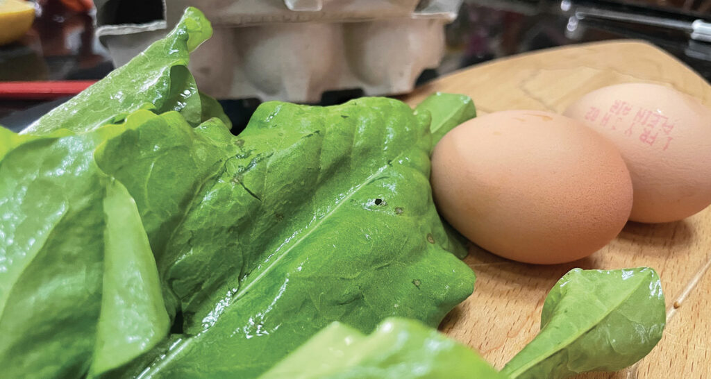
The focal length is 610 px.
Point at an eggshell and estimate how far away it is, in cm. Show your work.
Location: (531, 185)
Edge pixels: (433, 166), (630, 207)
Size in the image = √((630 - 433)² + (207 - 166)²) = 201 px
Real size ≈ 5.6 cm
Distance = focal length · real size / size in the image = 610 · 5.6 / 201 = 17.0 cm
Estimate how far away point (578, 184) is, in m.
0.163
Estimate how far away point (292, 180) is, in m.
0.142
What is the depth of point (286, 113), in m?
0.158
